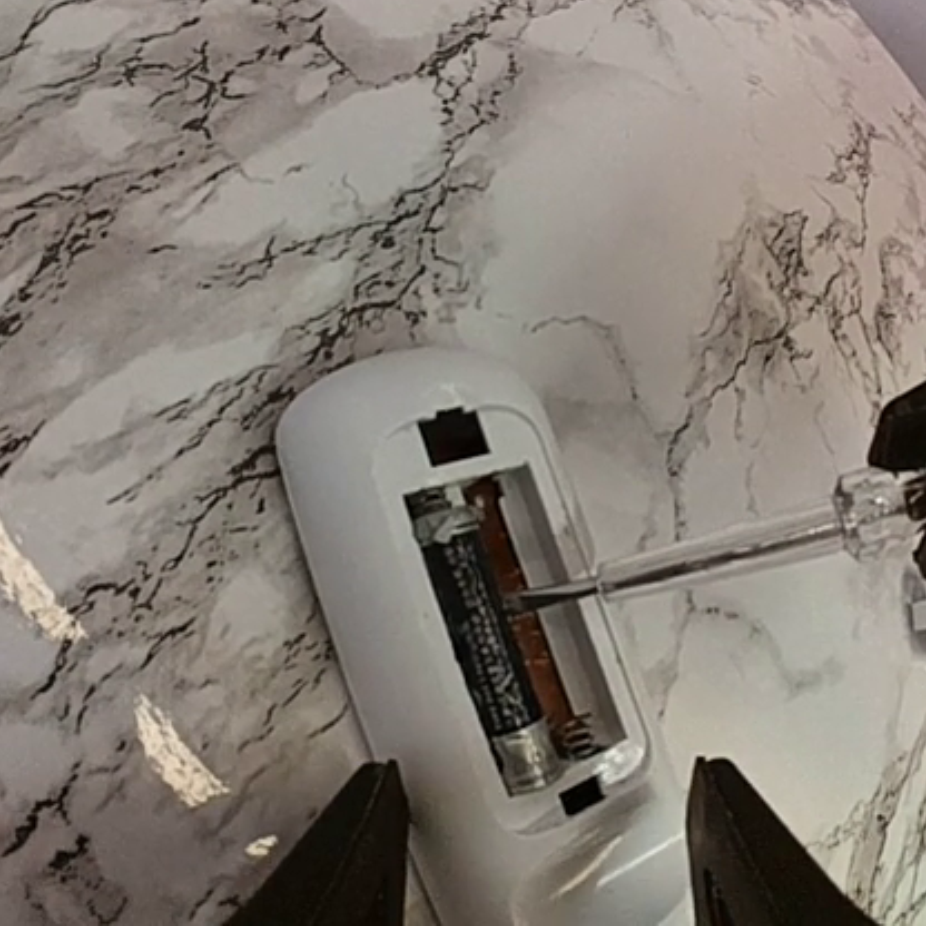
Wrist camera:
Determine the axial distance between the fingertips and the battery at (x=444, y=524). In mm, please.
Approx. 26 millimeters.

Do we move right or left to line up with the battery at (x=444, y=524)?
Left, I think.

